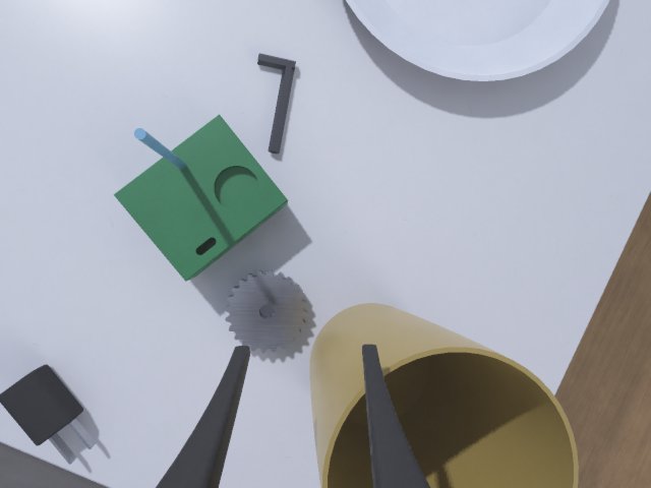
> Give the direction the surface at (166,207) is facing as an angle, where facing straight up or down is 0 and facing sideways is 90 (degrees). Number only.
0
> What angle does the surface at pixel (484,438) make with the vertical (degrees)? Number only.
2
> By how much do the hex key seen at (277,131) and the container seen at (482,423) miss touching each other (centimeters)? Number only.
10.0
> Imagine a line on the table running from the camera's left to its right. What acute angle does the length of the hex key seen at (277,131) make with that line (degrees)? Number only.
80
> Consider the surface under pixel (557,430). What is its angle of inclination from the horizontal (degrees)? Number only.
90
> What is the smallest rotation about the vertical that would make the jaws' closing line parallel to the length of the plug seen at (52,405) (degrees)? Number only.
54
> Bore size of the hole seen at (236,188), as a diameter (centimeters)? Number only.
2.4
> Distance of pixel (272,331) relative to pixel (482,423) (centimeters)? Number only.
11.9
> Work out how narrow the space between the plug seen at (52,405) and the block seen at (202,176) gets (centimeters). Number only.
9.3
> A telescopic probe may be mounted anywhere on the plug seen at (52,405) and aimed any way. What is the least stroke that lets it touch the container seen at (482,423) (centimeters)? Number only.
12.4
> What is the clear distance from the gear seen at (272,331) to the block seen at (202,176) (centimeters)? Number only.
1.8
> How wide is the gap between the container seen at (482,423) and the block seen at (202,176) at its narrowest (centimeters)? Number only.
6.8
